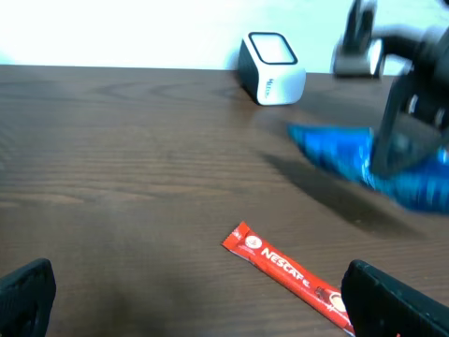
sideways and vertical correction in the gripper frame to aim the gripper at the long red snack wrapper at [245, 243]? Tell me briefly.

You'd move 1.8 inches to the right and 4.5 inches down.

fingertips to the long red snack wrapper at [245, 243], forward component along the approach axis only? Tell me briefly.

Something like 6.0 inches.

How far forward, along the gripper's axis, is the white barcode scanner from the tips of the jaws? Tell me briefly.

Looks like 16.9 inches.

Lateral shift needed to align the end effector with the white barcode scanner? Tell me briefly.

Maybe 4.7 inches to the right.

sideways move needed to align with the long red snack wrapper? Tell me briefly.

Approximately 1.8 inches to the right.

